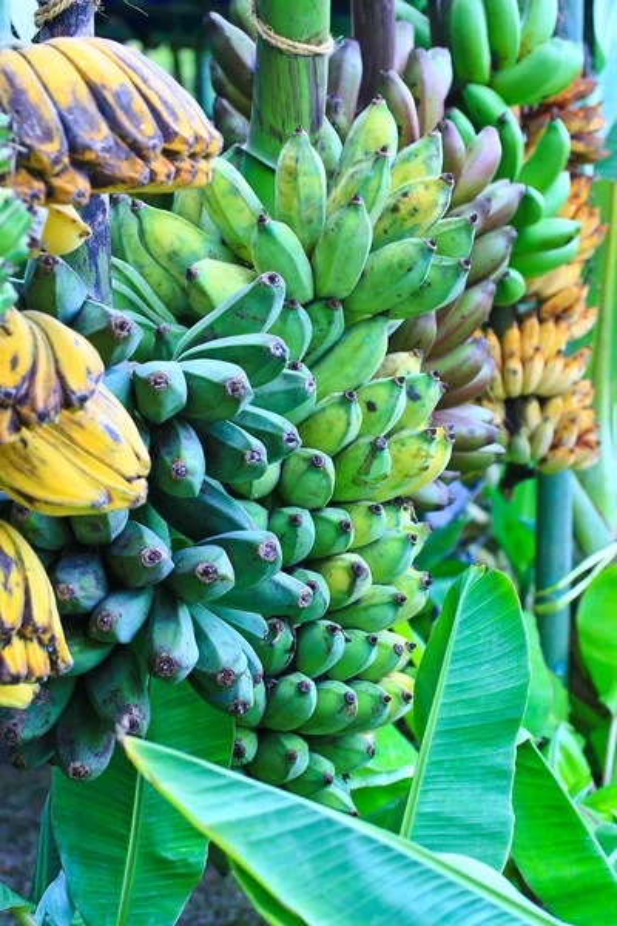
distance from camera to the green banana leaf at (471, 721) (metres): 1.4
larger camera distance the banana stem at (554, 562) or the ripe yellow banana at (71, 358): banana stem
